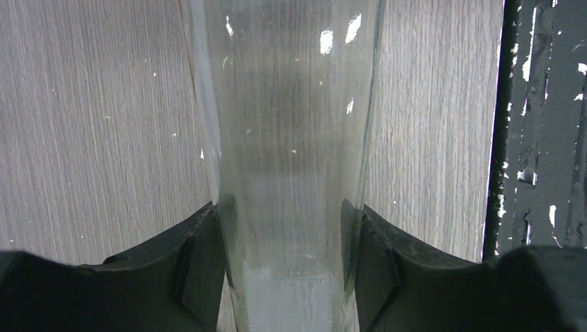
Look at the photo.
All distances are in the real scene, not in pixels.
The direct distance between the spot at pixel column 168, row 197 and the spot at pixel column 559, row 159 works out to 0.262 m.
In camera coordinates, the spot at pixel column 51, row 34 has a depth of 0.221 m.
From where the picture was taken, the spot at pixel column 431, row 169 is about 0.194 m away.
Relative to the camera, the spot at pixel column 89, row 245 sits at a depth of 0.244 m.
The camera is separated from the spot at pixel column 455, row 234 by 0.197 m.
As the crow flies, the spot at pixel column 455, row 234 to the spot at pixel column 51, row 34 is 0.323 m.
